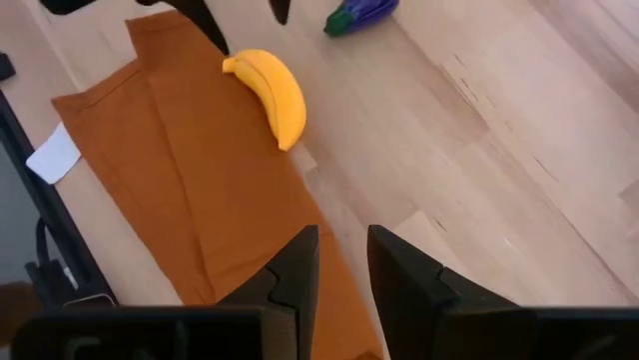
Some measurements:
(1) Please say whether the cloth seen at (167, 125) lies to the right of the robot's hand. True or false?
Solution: false
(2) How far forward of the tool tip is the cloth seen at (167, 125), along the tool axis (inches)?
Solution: about 7.2 in
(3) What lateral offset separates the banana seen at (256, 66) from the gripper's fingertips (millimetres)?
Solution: left: 62 mm
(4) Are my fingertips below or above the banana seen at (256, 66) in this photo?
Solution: below
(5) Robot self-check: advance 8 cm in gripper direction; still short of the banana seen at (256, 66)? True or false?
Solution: true
